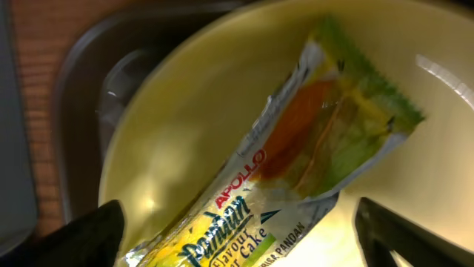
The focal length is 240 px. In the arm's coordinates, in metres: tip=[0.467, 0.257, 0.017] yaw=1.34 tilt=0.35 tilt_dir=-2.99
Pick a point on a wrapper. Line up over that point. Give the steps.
Wrapper: at (338, 118)
Where the gripper would land: (236, 211)
Error right in the image ~ 0.040 m
Error up in the image ~ 0.040 m
Image right, in the arm's axes = (cos(yaw), sin(yaw)) = (cos(1.34), sin(1.34)) = (0.229, 0.973)
Image up, in the arm's axes = (-sin(yaw), cos(yaw)) = (-0.973, 0.229)
Move = error right * image right + error up * image up = 0.040 * (0.229, 0.973) + 0.040 * (-0.973, 0.229) = (-0.030, 0.048) m
Target = tip + move = (0.467, 0.257) + (-0.030, 0.048) = (0.437, 0.305) m
Length of the move = sqrt((-0.030)**2 + 0.048**2) = 0.057 m
Lined up to begin with (within 0.02 m)? 0.057 >= 0.02, so no
